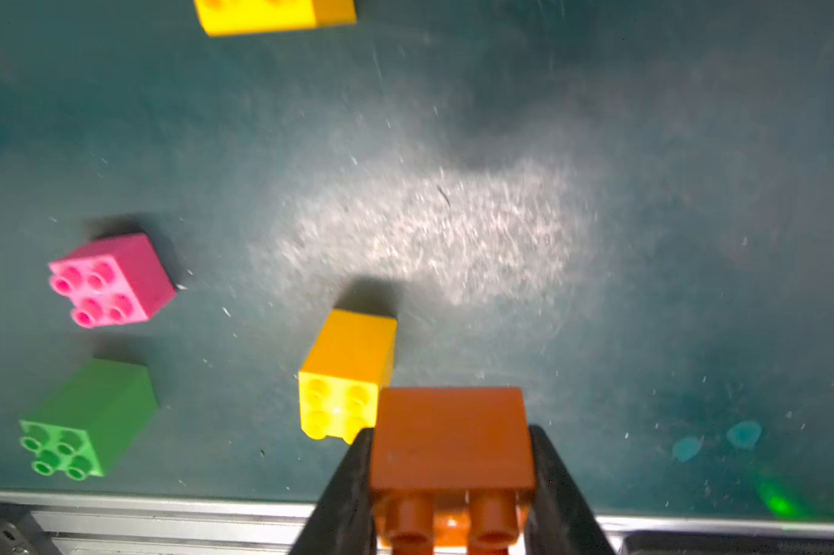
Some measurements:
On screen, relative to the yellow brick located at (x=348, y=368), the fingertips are lower.
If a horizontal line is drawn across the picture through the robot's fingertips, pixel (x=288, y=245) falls above it.
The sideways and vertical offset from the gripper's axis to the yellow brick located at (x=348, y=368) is 37 millimetres left and 36 millimetres down.
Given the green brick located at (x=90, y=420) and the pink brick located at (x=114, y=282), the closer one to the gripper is the pink brick.
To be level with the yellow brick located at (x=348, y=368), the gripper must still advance 62 millimetres.
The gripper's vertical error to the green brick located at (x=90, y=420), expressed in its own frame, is 77 millimetres down.
